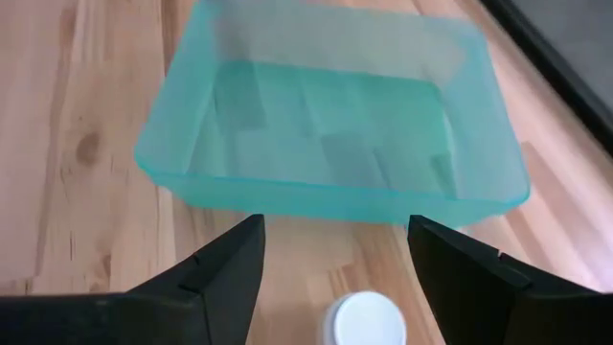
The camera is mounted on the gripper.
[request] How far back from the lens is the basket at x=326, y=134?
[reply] ~28.5 cm
